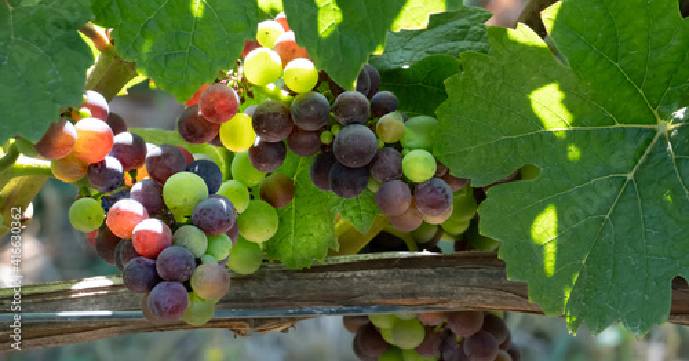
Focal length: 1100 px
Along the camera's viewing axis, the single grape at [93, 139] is 32 cm out.
